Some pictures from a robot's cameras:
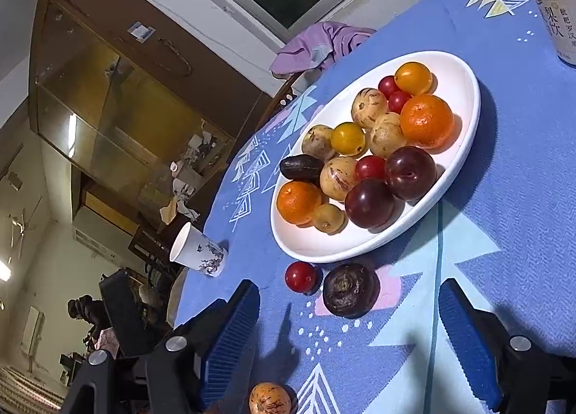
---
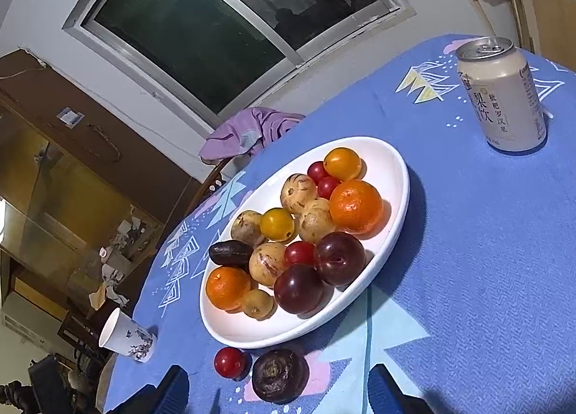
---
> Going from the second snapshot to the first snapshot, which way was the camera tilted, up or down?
Down.
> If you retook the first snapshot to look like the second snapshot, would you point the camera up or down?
Up.
